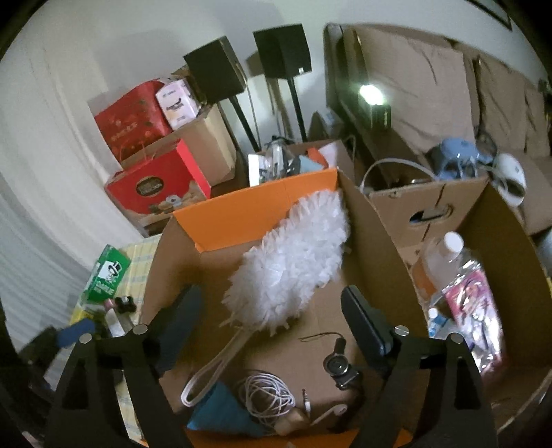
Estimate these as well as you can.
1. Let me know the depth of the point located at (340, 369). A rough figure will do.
around 18 cm
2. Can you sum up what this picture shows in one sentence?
Black gripper parts are in front of an open cardboard box of household odds and ends, with more boxes and a cushioned sofa in the background.
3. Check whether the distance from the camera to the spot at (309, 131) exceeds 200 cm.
no
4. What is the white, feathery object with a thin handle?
It is a fluffy duster.
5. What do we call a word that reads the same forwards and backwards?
A palindrome
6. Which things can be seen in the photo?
Cardboard boxes, duster, white cable, bottles, curtain, sofa, gripper
